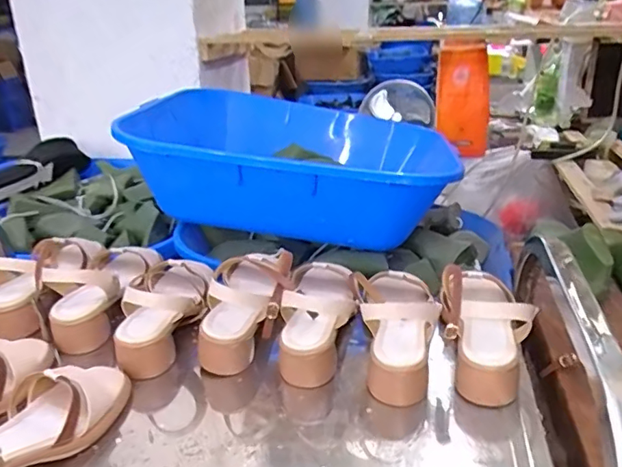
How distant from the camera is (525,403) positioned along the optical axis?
0.569 metres

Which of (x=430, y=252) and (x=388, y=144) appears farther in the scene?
(x=388, y=144)

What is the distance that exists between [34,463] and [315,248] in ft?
2.034

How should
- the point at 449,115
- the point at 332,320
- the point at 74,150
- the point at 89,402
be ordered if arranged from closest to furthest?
the point at 89,402 → the point at 332,320 → the point at 74,150 → the point at 449,115

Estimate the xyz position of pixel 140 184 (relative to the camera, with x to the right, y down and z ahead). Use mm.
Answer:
(-415, -119, 1291)

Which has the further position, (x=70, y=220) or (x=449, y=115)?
(x=449, y=115)

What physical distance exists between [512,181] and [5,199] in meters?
1.366

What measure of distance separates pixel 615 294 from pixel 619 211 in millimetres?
366

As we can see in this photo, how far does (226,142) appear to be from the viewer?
1.153m

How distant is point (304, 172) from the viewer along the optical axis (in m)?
0.802

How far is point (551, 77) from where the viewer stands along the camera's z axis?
1743 millimetres

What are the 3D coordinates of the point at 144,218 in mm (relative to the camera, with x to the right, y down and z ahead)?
(-352, -33, 1119)

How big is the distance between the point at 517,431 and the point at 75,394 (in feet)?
1.488

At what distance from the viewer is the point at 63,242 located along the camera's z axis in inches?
35.13

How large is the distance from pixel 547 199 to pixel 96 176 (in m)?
1.274

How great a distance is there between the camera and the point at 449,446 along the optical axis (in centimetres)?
53.4

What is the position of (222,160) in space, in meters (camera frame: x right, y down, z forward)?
(-0.138, -0.114, 0.826)

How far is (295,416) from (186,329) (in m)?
0.200

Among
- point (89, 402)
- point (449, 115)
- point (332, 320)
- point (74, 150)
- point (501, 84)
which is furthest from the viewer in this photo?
point (501, 84)

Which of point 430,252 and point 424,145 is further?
point 424,145

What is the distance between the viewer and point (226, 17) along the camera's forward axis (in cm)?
127.8

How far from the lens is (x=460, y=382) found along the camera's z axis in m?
0.584

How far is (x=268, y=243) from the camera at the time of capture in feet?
3.204
